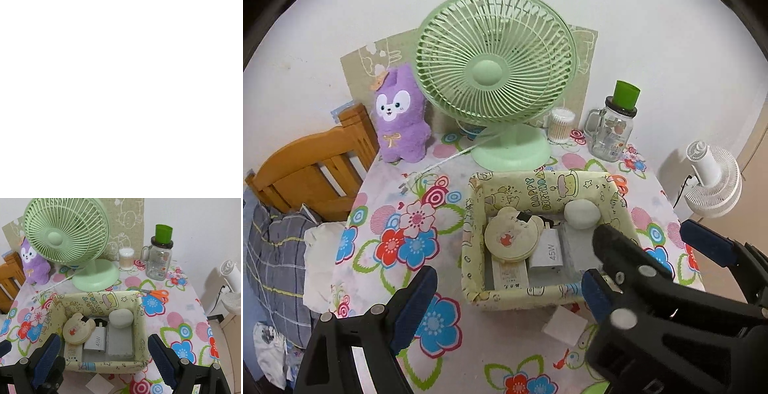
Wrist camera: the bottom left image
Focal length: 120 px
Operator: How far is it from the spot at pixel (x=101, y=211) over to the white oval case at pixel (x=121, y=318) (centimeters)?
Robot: They're about 22.5 cm apart.
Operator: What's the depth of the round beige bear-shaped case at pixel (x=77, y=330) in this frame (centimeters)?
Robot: Roughly 26.3 cm from the viewpoint.
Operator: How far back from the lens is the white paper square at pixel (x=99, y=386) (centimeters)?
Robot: About 19.7 cm from the camera.
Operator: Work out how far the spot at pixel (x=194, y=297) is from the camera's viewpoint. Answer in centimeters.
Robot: Looks like 37.7 cm.
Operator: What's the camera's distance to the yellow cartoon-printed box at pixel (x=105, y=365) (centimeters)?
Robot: That's 16.3 cm.
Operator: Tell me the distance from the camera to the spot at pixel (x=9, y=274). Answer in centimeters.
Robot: The depth is 43.9 cm.
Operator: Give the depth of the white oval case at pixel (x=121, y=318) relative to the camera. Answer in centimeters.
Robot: Roughly 27.0 cm from the viewpoint.
